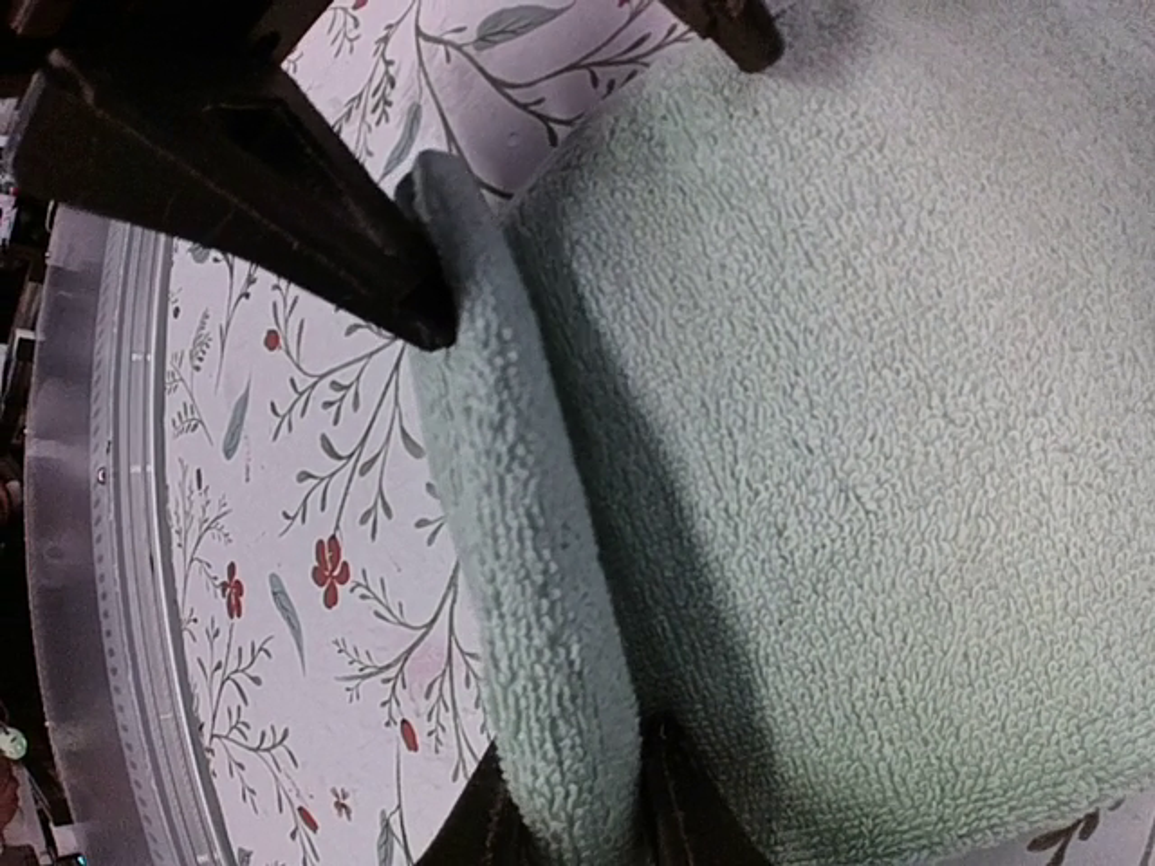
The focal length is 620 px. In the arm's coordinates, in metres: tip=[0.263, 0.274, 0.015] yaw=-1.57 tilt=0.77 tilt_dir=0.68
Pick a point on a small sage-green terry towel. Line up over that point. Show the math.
Small sage-green terry towel: at (787, 406)
Spot straight below the gripper: (588, 743)
Error right in the picture ≈ 0.034 m
Error up in the picture ≈ 0.052 m
Picture right, in the arm's axes = (cos(yaw), sin(yaw)) = (cos(-1.57), sin(-1.57)) = (0.001, -1.000)
Picture up, in the arm's axes = (-sin(yaw), cos(yaw)) = (1.000, 0.001)
Move = error right × picture right + error up × picture up = 0.034 × (0.001, -1.000) + 0.052 × (1.000, 0.001) = (0.052, -0.034) m
New position = tip + move = (0.263, 0.274) + (0.052, -0.034) = (0.315, 0.240) m
Distance to move = √(0.052² + (-0.034)²) = 0.062 m
Lined up already (within 0.02 m)? 0.062 ≥ 0.02, so no
